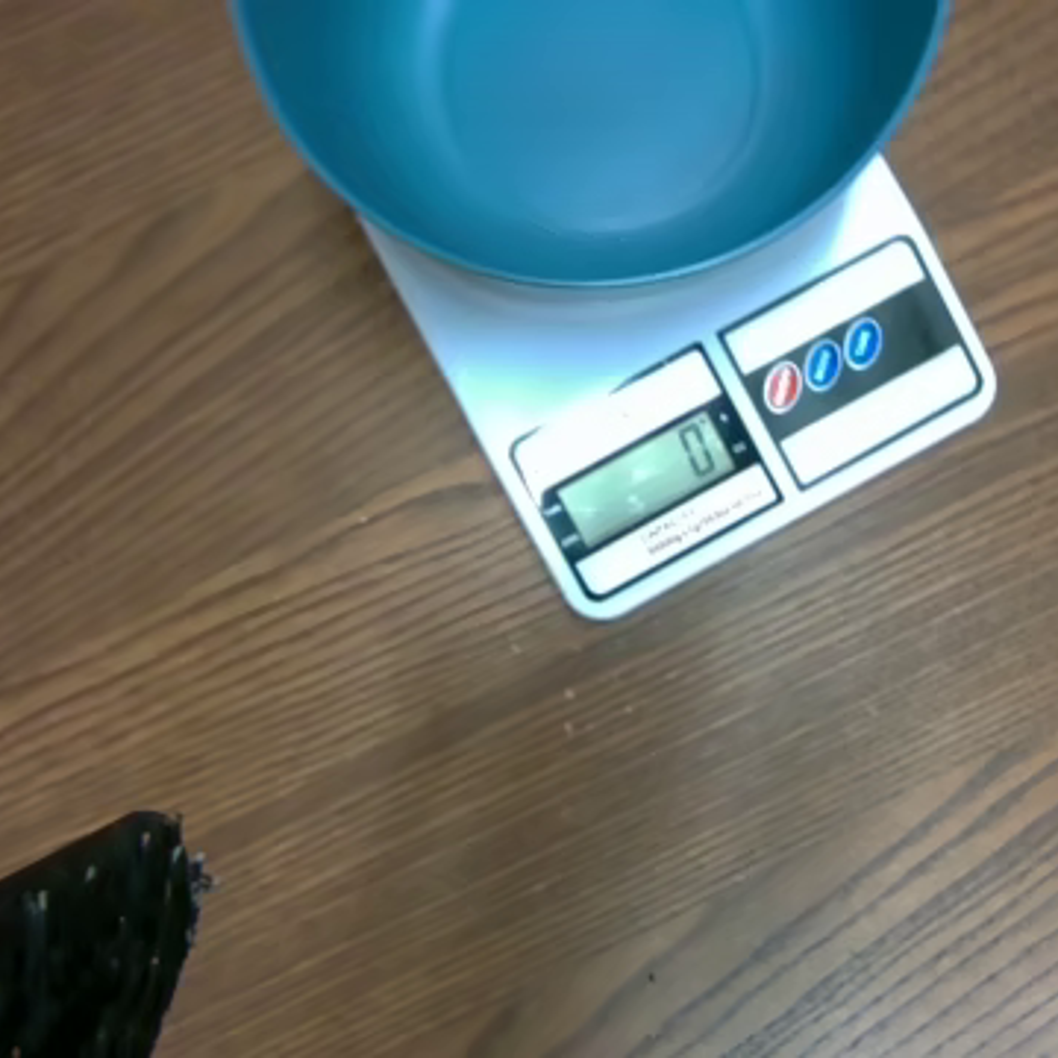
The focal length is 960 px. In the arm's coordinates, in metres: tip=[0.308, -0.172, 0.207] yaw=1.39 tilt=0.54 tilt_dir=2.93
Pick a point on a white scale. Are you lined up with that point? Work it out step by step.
White scale: pixel (686, 407)
Going straight down, the gripper lands at: (644, 692)
Offset right in the picture ≈ 0.012 m
Offset up in the picture ≈ 0.089 m
Picture right, in the arm's axes = (cos(yaw), sin(yaw)) = (cos(1.39), sin(1.39)) = (0.180, 0.984)
Picture up, in the arm's axes = (-sin(yaw), cos(yaw)) = (-0.984, 0.180)
Move = offset right × picture right + offset up × picture up = 0.012 × (0.180, 0.984) + 0.089 × (-0.984, 0.180) = (-0.085, 0.028) m
New position = tip + move = (0.308, -0.172) + (-0.085, 0.028) = (0.223, -0.144) m
Length of the move = √((-0.085)² + 0.028²) = 0.089 m
Lined up (within 0.02 m)? 0.089 ≥ 0.02, so no
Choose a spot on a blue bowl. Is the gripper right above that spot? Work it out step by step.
Blue bowl: pixel (586, 142)
Going straight down, the gripper lands at: (644, 692)
Offset right in the picture ≈ -0.019 m
Offset up in the picture ≈ 0.163 m
Picture right, in the arm's axes = (cos(yaw), sin(yaw)) = (cos(1.39), sin(1.39)) = (0.180, 0.984)
Picture up, in the arm's axes = (-sin(yaw), cos(yaw)) = (-0.984, 0.180)
Move = offset right × picture right + offset up × picture up = -0.019 × (0.180, 0.984) + 0.163 × (-0.984, 0.180) = (-0.164, 0.011) m
New position = tip + move = (0.308, -0.172) + (-0.164, 0.011) = (0.144, -0.161) m
Length of the move = √((-0.164)² + 0.011²) = 0.164 m
Lined up (within 0.02 m)? 0.164 ≥ 0.02, so no
